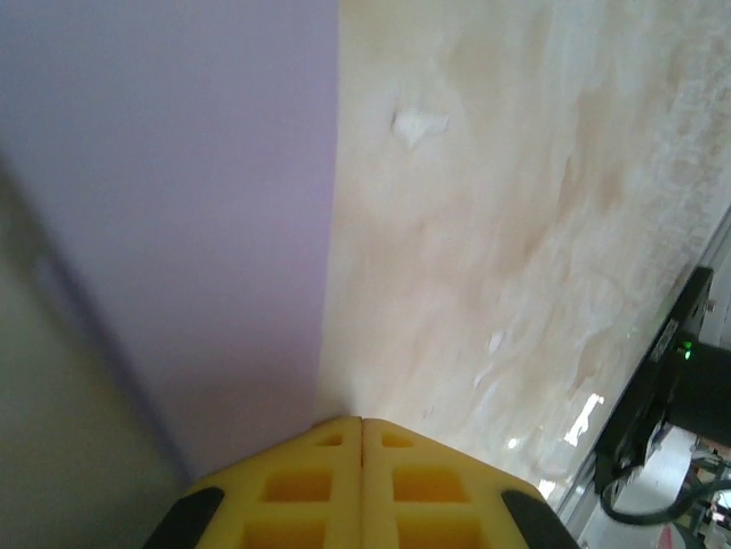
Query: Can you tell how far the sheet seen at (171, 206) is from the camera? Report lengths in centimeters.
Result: 5.8 centimeters
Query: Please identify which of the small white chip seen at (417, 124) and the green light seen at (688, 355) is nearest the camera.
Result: The small white chip
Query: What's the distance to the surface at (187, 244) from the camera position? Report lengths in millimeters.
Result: 60 millimeters
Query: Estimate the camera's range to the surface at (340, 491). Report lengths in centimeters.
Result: 6.5 centimeters
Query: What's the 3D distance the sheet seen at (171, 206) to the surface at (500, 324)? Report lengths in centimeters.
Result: 10.2 centimeters
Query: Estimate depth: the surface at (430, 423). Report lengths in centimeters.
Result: 11.7 centimeters
